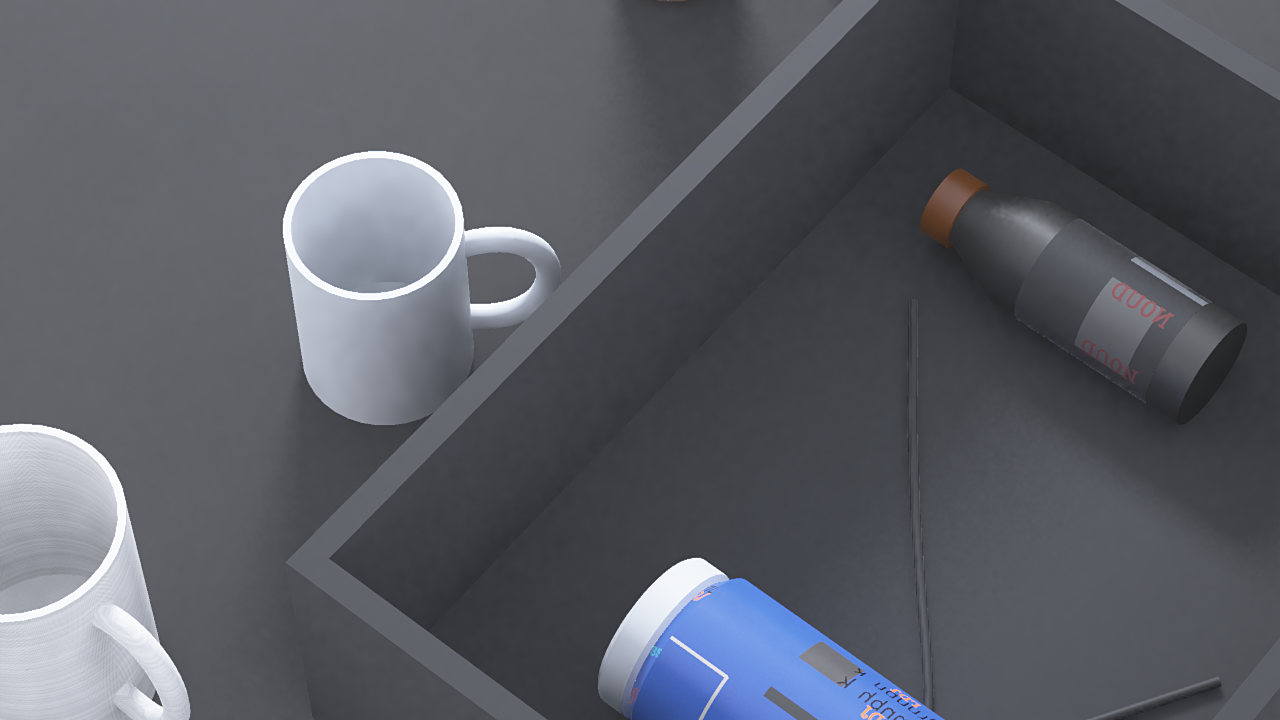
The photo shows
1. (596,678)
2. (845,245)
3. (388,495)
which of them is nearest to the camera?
(388,495)

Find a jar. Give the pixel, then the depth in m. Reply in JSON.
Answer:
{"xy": [736, 659], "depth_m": 1.343}

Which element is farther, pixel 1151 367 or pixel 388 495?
pixel 1151 367

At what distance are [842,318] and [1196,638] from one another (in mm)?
197

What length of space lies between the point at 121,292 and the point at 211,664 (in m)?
0.178

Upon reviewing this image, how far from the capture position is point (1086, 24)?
4.829 feet

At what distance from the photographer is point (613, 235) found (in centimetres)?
139.0

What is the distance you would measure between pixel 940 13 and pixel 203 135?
0.314 meters

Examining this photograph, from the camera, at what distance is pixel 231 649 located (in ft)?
4.708

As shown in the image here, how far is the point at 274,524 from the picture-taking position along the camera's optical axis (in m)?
1.465

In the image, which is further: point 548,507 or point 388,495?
point 548,507

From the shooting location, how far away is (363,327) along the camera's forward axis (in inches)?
56.24

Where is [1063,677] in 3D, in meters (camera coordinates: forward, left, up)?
(1.420, -0.161, -0.121)

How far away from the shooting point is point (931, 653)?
142.4 cm

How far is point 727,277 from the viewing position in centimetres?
148.3

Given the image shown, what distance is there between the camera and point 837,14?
1.445 metres

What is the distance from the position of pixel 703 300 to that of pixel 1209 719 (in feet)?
0.843

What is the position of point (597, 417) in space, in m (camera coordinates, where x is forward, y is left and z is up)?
(1.452, 0.017, -0.022)
